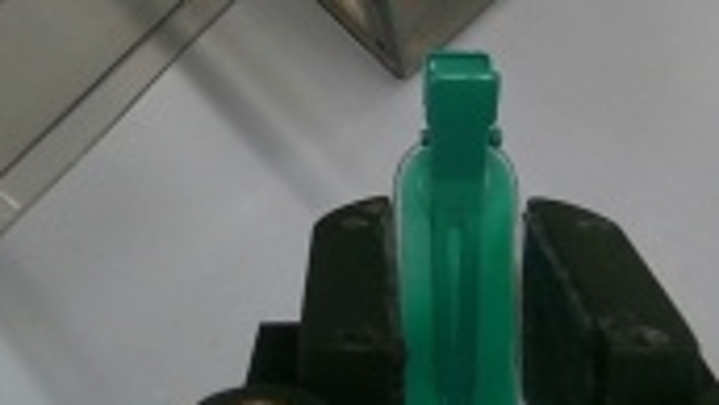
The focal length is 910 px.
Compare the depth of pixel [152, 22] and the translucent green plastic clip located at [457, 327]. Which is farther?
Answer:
Pixel [152, 22], by depth.
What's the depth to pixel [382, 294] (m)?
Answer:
Estimated at 0.08 metres.
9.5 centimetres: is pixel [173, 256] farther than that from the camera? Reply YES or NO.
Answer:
YES.
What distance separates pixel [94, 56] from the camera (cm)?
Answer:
13 centimetres or so.
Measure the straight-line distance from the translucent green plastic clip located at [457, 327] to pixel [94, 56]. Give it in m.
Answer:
~0.07 metres
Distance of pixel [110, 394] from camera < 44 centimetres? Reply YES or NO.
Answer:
YES.
